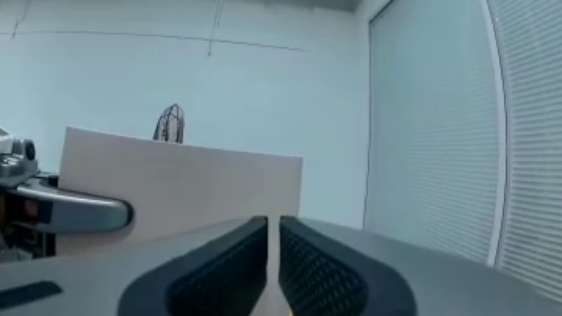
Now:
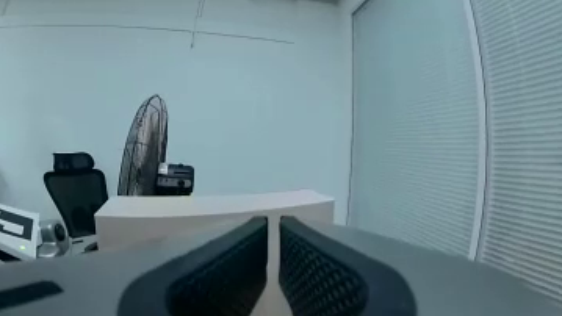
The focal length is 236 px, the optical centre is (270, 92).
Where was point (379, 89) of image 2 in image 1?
[397, 99]
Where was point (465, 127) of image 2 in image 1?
[485, 139]
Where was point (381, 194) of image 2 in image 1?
[397, 206]
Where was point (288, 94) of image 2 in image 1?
[305, 103]
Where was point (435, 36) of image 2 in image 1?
[455, 46]
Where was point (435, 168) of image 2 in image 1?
[454, 180]
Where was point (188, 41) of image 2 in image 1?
[205, 49]
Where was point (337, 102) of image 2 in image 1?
[354, 111]
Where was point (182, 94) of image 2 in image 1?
[199, 102]
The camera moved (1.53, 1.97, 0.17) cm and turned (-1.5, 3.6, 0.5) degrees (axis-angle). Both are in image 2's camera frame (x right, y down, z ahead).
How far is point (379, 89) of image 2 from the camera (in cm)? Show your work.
In image 1: (397, 99)
Lens distortion: too large to triangulate
Depth ≈ 159.1 cm
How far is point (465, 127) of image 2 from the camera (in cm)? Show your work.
In image 1: (485, 139)
Lens distortion: too large to triangulate
Depth ≈ 86.1 cm
